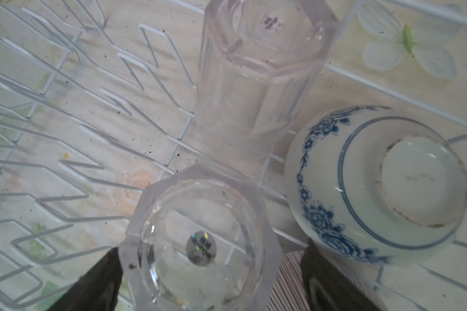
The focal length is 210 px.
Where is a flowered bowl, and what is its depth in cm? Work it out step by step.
Position in the image: (378, 184)
Endpoints: (341, 254), (408, 118)
Apparent size = √((408 − 341)² + (254 − 118)²) = 152 px
True size ≈ 9.3 cm
Distance from the camera = focal length × true size ÷ apparent size = 210 × 9.3 ÷ 152 = 12.8 cm
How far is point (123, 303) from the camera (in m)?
0.190
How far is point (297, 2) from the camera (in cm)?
10.6
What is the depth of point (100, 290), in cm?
7.4
